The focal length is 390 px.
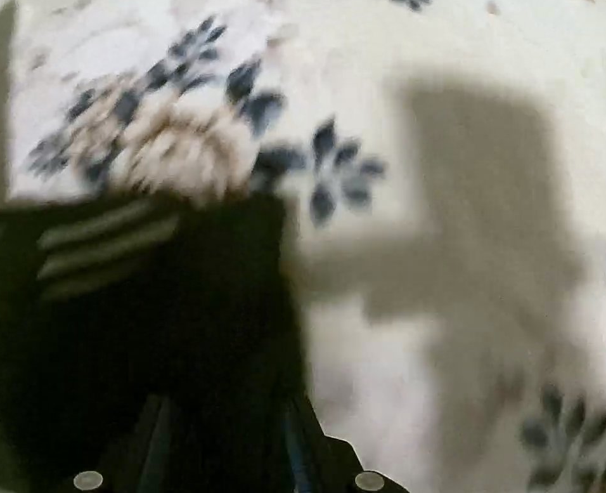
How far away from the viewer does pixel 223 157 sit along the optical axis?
20.0 cm

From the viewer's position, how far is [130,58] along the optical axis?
20.8cm

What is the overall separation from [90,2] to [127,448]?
29.1cm

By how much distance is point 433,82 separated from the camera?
0.186 metres

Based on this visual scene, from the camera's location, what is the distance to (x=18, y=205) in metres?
0.215

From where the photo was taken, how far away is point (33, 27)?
0.221 m

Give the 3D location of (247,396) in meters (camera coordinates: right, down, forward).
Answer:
(-0.026, 0.073, 0.180)

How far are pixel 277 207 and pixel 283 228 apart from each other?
1.1cm

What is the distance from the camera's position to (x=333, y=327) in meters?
0.190

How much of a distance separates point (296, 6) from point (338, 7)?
23 mm

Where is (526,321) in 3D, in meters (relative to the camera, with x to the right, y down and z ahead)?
(0.118, 0.033, 0.177)

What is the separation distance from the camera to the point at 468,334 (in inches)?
7.14

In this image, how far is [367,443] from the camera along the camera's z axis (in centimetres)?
18.8

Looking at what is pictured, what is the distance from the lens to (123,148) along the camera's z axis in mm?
208

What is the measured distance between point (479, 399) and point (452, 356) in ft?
0.095

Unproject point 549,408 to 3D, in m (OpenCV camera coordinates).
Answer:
(0.143, 0.081, 0.172)

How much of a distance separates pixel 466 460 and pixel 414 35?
0.758 ft

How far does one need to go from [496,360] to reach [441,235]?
0.230 feet
